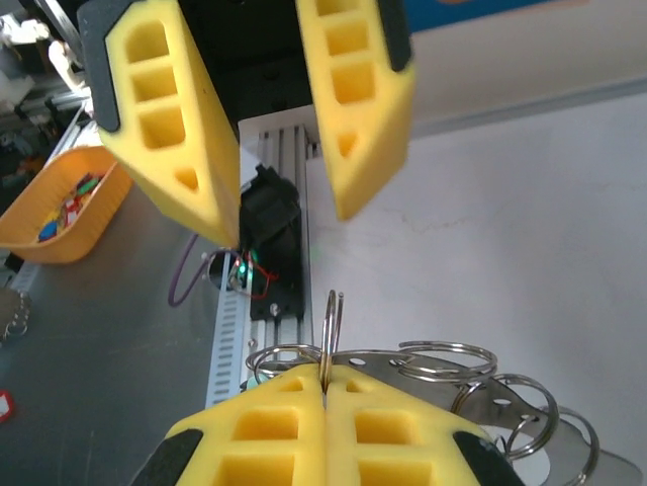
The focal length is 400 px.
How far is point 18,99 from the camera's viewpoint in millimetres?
1070

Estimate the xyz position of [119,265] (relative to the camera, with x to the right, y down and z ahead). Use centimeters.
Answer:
(-31.8, 3.6, 62.4)

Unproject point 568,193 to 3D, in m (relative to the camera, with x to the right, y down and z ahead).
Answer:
(0.337, -0.067, 0.537)

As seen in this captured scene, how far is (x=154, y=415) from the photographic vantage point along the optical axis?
0.458 meters

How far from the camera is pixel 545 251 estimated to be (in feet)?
1.603

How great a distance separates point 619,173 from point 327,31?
1.983ft

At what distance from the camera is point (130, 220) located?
689 mm

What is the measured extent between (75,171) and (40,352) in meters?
0.375

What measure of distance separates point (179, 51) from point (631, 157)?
2.167 ft

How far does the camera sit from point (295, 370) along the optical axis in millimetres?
87

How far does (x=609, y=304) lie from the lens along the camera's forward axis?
432mm

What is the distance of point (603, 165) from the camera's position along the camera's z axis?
0.555m

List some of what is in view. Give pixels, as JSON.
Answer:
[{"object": "single keyring", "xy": [445, 362]}]

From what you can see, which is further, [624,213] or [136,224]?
[136,224]

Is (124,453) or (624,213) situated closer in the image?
(124,453)

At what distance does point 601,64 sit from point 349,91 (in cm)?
83.1

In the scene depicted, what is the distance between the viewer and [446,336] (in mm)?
447
